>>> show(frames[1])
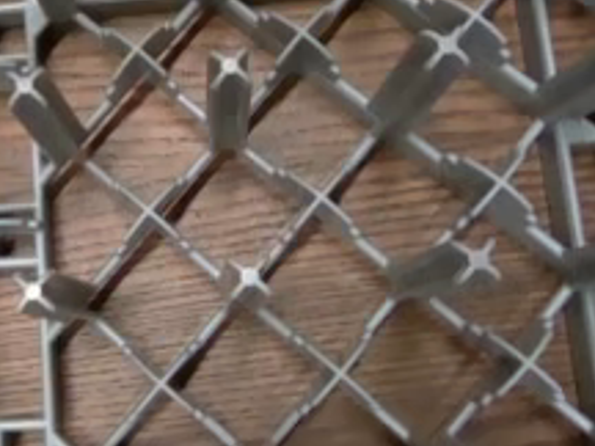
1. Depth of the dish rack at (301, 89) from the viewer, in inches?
About 12 inches.
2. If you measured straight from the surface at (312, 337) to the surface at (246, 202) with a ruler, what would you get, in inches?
About 2 inches.
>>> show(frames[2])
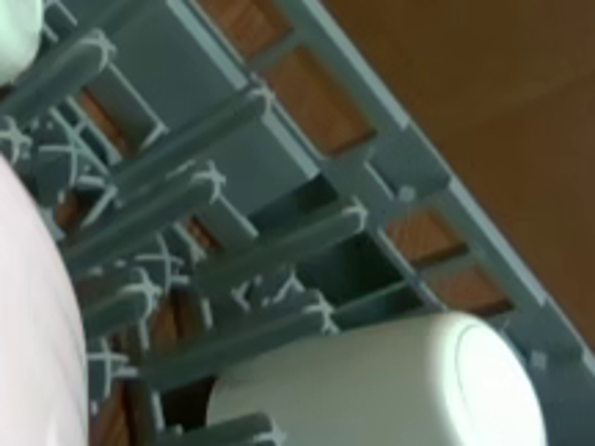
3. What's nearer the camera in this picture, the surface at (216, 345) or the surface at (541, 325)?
The surface at (216, 345).
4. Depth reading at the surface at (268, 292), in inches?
About 14 inches.
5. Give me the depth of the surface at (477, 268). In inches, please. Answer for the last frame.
About 14 inches.
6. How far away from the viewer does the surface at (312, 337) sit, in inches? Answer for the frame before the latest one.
About 12 inches.
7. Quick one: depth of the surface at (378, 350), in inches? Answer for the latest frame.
About 11 inches.
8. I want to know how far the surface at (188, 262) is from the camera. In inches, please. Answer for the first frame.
About 12 inches.
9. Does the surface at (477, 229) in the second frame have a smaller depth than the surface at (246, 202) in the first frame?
No.
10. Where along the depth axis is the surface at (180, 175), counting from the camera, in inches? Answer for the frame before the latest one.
About 12 inches.
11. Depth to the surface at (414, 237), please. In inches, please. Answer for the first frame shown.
About 12 inches.
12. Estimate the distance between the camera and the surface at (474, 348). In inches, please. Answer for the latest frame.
About 11 inches.
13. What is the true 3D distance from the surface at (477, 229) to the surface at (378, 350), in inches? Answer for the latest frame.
About 4 inches.
